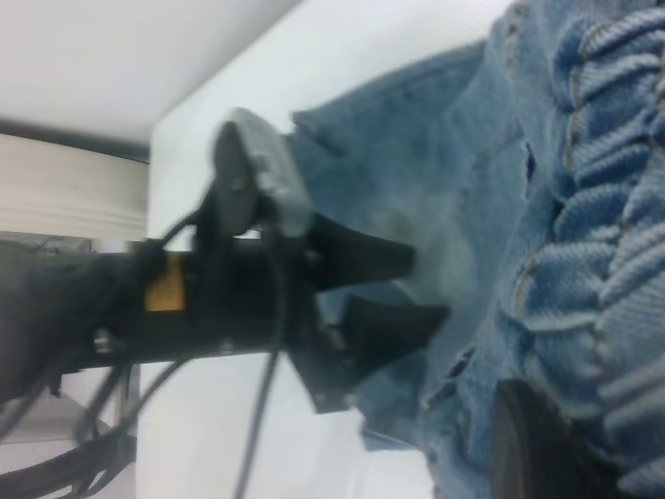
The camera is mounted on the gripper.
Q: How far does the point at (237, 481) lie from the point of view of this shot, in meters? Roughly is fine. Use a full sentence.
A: The camera sees the point at (237, 481) at a depth of 0.67 meters.
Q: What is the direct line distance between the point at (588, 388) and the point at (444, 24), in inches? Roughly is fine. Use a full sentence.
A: As the crow flies, the point at (588, 388) to the point at (444, 24) is 14 inches.
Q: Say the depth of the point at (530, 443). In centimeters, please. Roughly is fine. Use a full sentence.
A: The estimated depth of the point at (530, 443) from the camera is 10 centimeters.
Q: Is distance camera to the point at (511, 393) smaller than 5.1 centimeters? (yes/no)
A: No.
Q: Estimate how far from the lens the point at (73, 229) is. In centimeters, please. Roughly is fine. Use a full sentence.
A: Relative to the camera, the point at (73, 229) sits at a depth of 122 centimeters.
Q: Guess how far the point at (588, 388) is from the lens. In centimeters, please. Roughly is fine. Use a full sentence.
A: The point at (588, 388) sits 12 centimeters from the camera.
